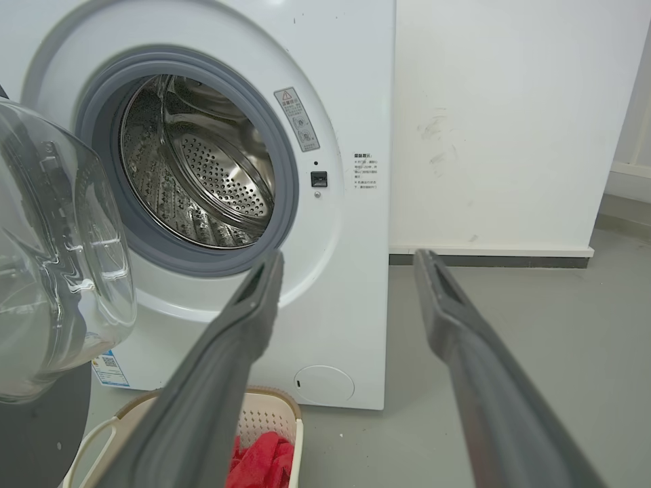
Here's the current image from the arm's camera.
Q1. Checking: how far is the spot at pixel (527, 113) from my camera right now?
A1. Around 87.5 centimeters

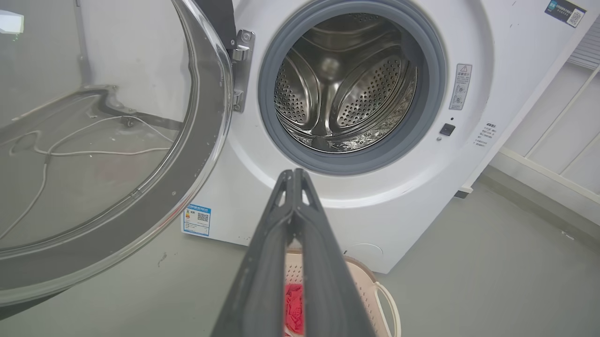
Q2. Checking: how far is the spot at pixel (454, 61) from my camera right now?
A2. Around 38.7 centimeters

